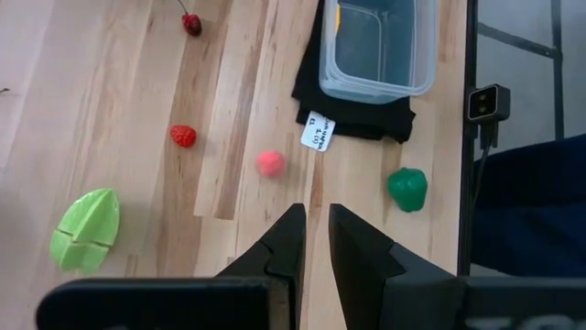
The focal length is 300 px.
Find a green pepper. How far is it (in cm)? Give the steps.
Location: (408, 187)
Opposite edges: (407, 168), (407, 212)
Apparent size = 212 - 168 = 44 px
Actual size ≈ 5.6 cm
Depth = focal length · actual size / apparent size = 300 · 5.6 / 44 = 38.2 cm
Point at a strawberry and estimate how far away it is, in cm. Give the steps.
Location: (183, 136)
Opposite edges: (170, 136), (196, 136)
Apparent size = 196 - 170 = 26 px
Actual size ≈ 2.7 cm
Depth = focal length · actual size / apparent size = 300 · 2.7 / 26 = 31.2 cm
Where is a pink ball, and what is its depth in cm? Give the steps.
Location: (270, 164)
Opposite edges: (258, 170), (284, 157)
Apparent size = √((284 - 258)² + (170 - 157)²) = 29 px
Actual size ≈ 3.3 cm
Depth = focal length · actual size / apparent size = 300 · 3.3 / 29 = 34.1 cm
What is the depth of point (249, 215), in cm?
34.4
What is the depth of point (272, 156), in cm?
33.5
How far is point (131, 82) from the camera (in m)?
0.324
